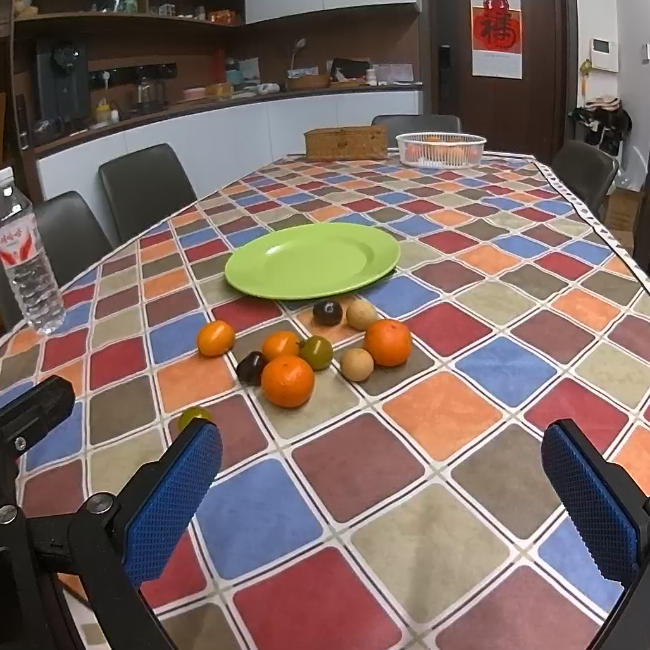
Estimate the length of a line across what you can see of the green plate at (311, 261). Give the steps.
Physical size ≈ 21.8 cm
Opposite edges: (225, 273), (399, 248)
Apparent size = √((399 - 225)² + (273 - 248)²) = 176 px
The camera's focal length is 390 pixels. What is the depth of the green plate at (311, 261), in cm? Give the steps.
Depth = focal length × physical size / apparent size = 390 × 21.8 / 176 = 48.3 cm
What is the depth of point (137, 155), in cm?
109.3
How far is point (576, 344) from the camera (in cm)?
33.7
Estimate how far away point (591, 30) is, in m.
1.72
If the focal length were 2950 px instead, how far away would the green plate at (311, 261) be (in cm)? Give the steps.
Depth = focal length × physical size / apparent size = 2950 × 21.8 / 176 = 365.4 cm
